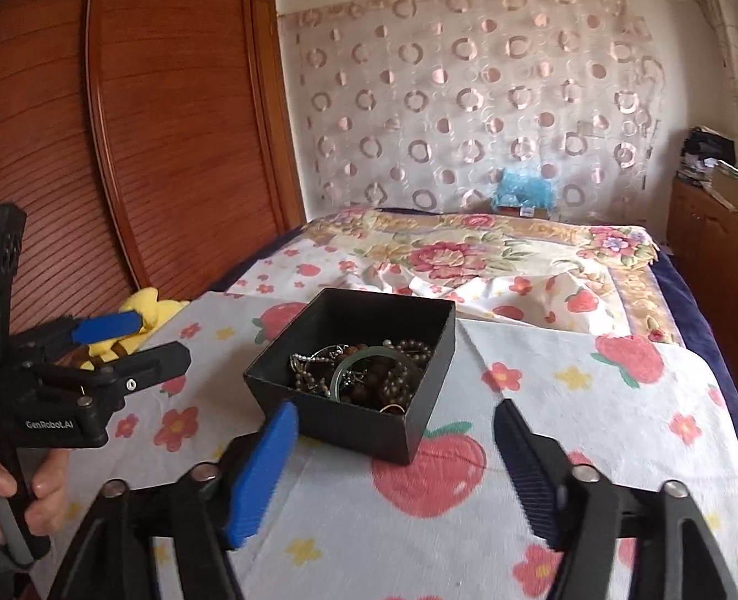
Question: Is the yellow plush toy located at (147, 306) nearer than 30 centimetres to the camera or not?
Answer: no

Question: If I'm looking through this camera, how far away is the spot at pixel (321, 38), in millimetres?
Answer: Depth: 1717 millimetres.

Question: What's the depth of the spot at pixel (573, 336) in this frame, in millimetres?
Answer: That's 291 millimetres.

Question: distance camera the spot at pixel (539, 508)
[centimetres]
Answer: Its depth is about 6.4 centimetres.

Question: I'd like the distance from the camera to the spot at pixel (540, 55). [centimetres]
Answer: The camera is 134.0 centimetres from the spot at pixel (540, 55).

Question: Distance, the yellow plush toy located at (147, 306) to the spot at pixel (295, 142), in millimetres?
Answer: Looks like 1943 millimetres.

